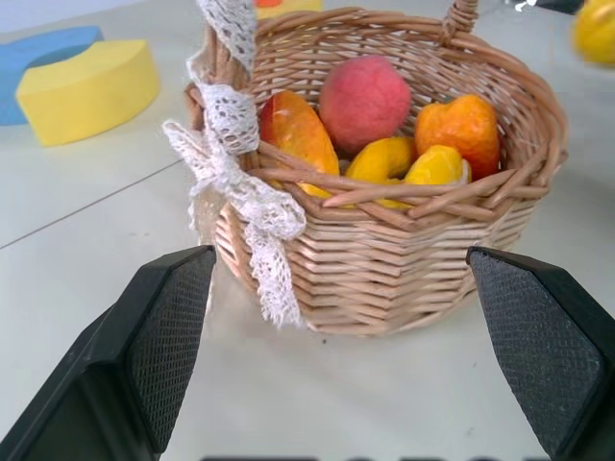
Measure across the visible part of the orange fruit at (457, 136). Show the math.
Real size ≈ 4.8 cm
Endpoints: (415, 136), (497, 136)
Size in the image = 497 − 415 = 82 px
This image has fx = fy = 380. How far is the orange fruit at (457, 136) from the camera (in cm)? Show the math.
Distance = focal length × real size / size in the image = 380 × 4.8 / 82 = 22.2 cm
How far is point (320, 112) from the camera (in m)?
0.273
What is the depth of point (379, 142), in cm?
25.3
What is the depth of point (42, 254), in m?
0.242
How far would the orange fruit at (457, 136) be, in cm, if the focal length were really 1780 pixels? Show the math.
Distance = focal length × real size / size in the image = 1780 × 4.8 / 82 = 104.2 cm
